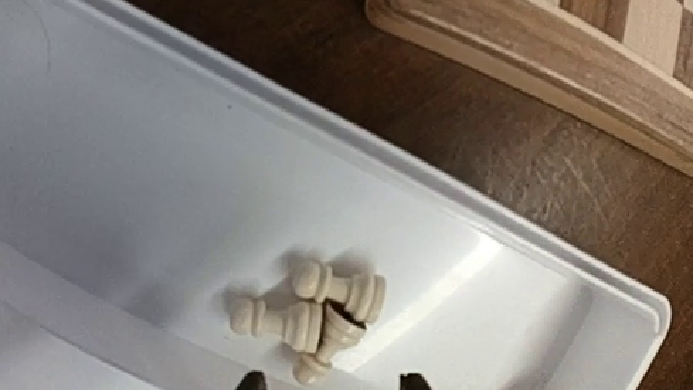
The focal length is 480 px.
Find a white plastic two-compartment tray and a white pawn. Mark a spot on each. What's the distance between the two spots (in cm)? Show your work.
White plastic two-compartment tray: at (82, 176), depth ≈ 13.5 cm
White pawn: at (360, 292), depth ≈ 14.3 cm
Offset across the image ≈ 9.3 cm
Depth offset = 14.3 - 13.5 = 0.8 cm
Distance = sqrt(offset across the image^2 + depth offset^2) = sqrt(9.3^2 + 0.8^2) = 9.3 cm
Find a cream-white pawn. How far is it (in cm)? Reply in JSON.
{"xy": [340, 335], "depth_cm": 14.0}
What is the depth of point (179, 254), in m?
0.141
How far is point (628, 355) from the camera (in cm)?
14.0
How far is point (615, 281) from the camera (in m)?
0.128
